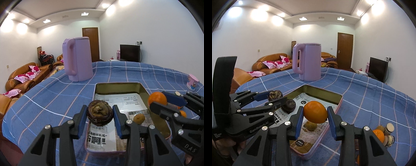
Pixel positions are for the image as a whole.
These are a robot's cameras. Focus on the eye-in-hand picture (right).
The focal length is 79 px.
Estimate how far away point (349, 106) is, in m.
0.25
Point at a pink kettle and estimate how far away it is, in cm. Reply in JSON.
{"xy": [310, 62], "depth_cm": 40.9}
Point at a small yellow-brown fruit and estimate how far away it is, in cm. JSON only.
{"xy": [310, 126], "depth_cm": 16.2}
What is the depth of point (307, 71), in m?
0.43
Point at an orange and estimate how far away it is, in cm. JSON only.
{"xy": [315, 112], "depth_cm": 10.6}
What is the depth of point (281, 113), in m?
0.21
